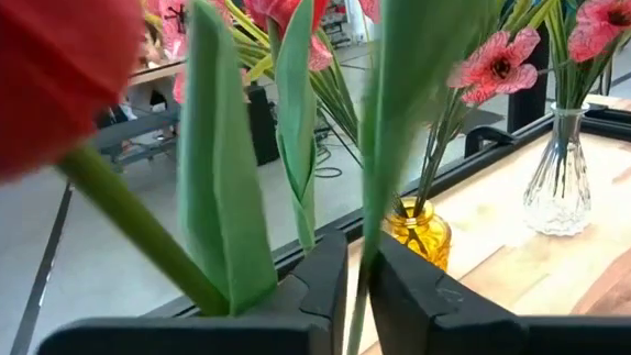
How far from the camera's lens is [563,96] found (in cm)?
34.1

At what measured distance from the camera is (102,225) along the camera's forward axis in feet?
7.75

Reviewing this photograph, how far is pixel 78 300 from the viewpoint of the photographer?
1.75 metres

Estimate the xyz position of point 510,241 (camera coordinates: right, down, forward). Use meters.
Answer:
(0.222, 0.073, 0.397)

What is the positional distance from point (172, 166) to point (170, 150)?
0.20 meters

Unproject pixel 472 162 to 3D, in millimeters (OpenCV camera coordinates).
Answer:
(241, -24, 542)

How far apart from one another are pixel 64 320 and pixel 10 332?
25.0 centimetres

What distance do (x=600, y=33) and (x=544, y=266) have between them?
301 millimetres

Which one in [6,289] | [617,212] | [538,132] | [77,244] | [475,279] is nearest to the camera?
[475,279]

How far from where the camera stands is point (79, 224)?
2.44 metres

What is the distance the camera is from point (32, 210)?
279.6 centimetres

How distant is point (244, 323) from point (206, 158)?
1.38 inches

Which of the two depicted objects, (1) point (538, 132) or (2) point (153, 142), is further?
(2) point (153, 142)

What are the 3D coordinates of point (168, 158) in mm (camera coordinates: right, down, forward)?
(-1236, -156, 3027)

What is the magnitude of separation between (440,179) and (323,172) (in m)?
1.93

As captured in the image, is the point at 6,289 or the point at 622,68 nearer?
the point at 6,289

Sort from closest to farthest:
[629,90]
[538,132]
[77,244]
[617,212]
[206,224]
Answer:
[206,224]
[617,212]
[538,132]
[77,244]
[629,90]

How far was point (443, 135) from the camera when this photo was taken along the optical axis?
9.31 inches

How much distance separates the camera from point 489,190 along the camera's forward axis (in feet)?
1.60

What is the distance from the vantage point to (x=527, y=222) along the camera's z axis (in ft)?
1.35

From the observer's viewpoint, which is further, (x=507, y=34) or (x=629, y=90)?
(x=629, y=90)

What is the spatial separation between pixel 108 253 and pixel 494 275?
222.8 cm

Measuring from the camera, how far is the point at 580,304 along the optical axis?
311 mm
